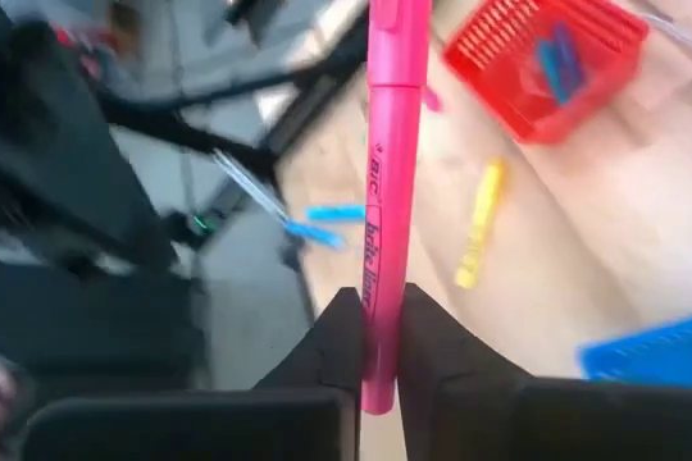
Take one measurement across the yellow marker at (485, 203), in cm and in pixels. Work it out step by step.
Actual size ≈ 13.7 cm
Edge pixels: (463, 287), (498, 157)
Size in the image = √((498 − 463)² + (287 − 157)²) = 135 px
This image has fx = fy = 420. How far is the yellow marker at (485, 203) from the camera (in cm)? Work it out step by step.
Distance from the camera = focal length × actual size / size in the image = 420 × 13.7 / 135 = 42.6 cm
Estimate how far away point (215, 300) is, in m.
2.503
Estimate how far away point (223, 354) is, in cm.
233.8
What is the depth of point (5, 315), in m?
1.499
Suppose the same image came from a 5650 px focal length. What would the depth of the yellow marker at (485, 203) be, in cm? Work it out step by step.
Distance from the camera = focal length × actual size / size in the image = 5650 × 13.7 / 135 = 573.4 cm
